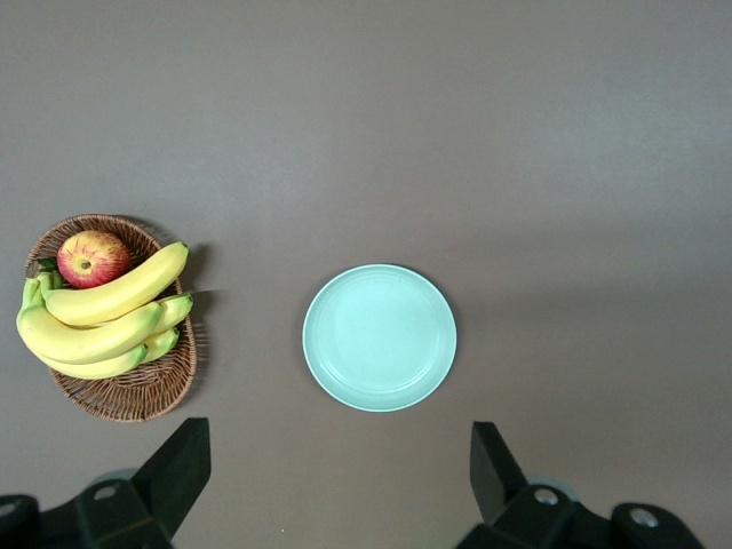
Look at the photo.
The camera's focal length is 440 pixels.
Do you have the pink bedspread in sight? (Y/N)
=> N
